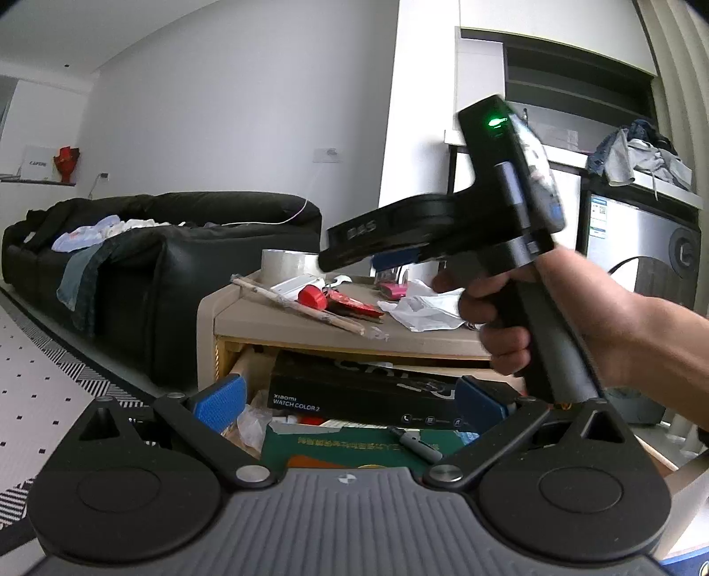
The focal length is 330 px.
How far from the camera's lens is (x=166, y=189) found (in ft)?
6.874

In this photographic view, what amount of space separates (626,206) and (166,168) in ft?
8.922

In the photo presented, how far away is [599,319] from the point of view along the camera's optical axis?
0.139m

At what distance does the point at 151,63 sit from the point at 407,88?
2.608m

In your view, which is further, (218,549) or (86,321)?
(86,321)

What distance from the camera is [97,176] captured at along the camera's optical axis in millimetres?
2420

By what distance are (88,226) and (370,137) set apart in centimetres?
164.0

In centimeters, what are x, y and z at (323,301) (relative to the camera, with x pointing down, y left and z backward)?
(0.5, 2.5, -30.6)

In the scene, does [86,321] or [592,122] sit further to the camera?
[592,122]

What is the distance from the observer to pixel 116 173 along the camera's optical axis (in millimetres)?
2303

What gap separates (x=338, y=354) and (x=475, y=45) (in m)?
1.661

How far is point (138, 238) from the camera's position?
0.815m

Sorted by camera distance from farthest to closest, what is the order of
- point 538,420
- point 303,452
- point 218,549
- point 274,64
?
point 274,64
point 303,452
point 538,420
point 218,549

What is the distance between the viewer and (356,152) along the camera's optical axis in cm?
166.2

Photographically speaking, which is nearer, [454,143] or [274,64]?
[454,143]

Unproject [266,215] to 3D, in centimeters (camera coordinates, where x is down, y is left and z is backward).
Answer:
(-37.5, 38.8, -147.1)

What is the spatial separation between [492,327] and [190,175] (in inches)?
92.53

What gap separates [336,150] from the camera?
1696mm

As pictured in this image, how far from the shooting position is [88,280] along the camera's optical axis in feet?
2.872

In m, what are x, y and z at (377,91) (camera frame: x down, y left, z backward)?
(-1.125, -0.146, -1.570)

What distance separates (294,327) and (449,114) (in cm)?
115.7

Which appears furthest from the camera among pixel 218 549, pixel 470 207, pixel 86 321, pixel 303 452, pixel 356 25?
pixel 356 25

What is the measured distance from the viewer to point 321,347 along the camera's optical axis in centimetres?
28.1
